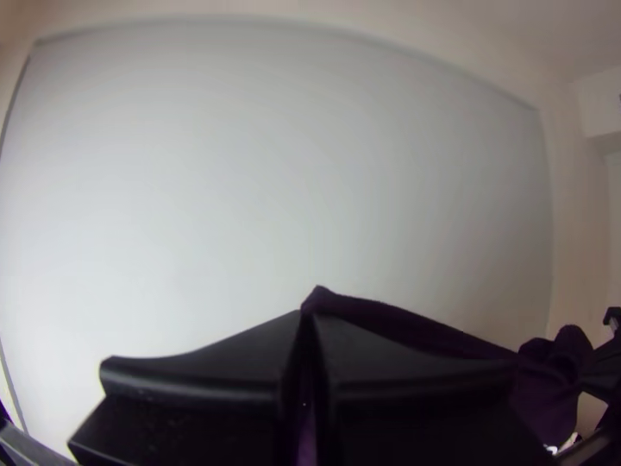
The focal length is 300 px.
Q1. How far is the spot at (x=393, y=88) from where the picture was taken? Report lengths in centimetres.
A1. Its depth is about 57.2 cm.

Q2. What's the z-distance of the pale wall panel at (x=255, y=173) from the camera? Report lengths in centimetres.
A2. About 53.2 cm.

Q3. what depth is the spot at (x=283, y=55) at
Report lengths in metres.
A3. The depth is 0.536 m.

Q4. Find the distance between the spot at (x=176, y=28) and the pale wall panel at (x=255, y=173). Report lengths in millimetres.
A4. Straight line: 407 mm.

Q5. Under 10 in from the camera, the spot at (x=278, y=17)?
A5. no

